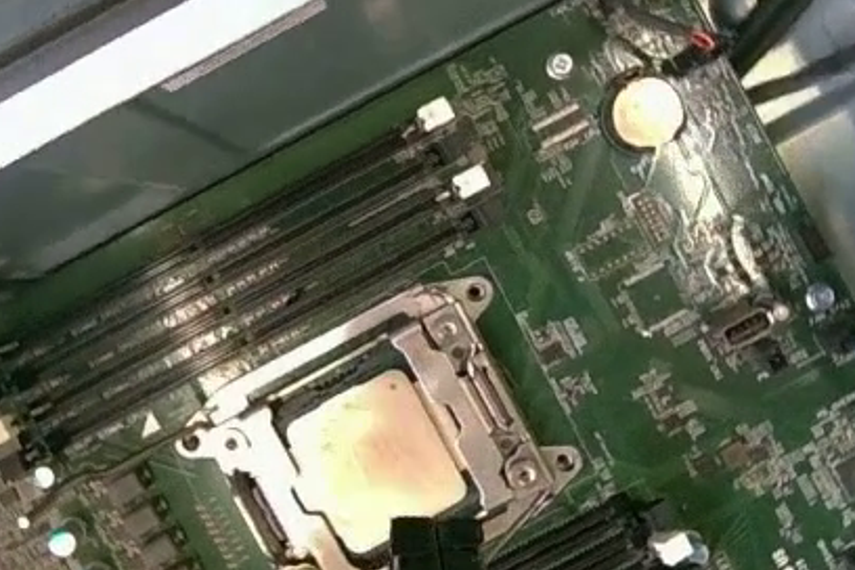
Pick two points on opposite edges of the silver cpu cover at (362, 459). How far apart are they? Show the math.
True size: about 8.3 cm
Endpoints: (248, 518), (505, 386)
Size in the image = sqrt((505 - 248)^2 + (518 - 386)^2) = 289 px
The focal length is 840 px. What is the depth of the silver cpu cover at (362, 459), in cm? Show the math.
Distance from the camera = focal length * true size / size in the image = 840 * 8.3 / 289 = 24.1 cm
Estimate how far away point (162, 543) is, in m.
0.238
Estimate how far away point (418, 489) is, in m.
0.235
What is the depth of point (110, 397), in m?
0.242
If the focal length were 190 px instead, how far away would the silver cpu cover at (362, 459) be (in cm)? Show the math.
Distance from the camera = focal length * true size / size in the image = 190 * 8.3 / 289 = 5.5 cm
